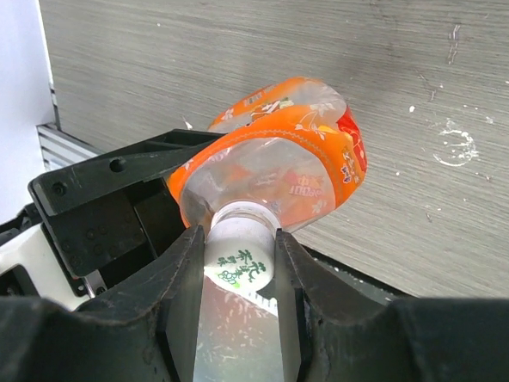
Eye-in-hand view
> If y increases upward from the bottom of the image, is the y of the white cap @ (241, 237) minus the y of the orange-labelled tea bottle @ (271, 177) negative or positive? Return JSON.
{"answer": "negative"}
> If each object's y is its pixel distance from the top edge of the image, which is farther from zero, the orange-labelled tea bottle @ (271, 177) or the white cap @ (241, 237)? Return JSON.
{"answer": "the white cap"}
